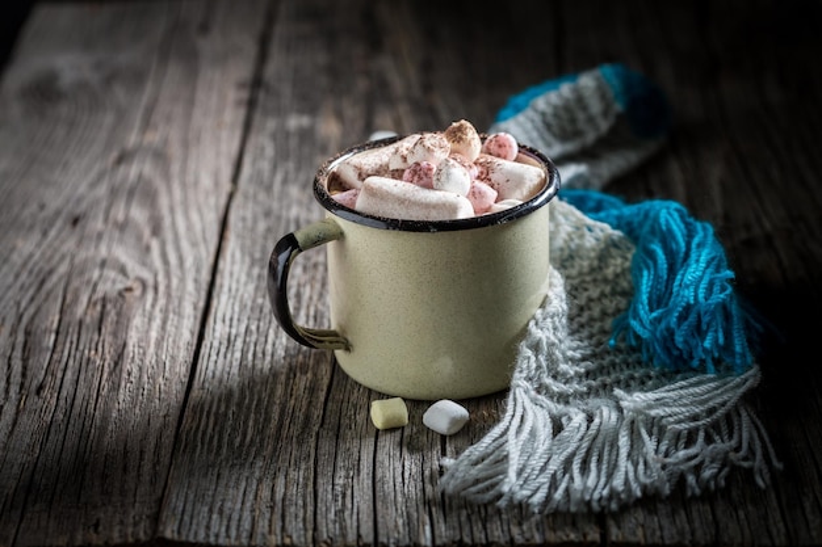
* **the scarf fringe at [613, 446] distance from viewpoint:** 598 mm
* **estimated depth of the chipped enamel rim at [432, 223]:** 596 mm
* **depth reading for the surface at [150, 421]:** 637 mm
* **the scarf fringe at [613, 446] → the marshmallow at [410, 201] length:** 116 mm
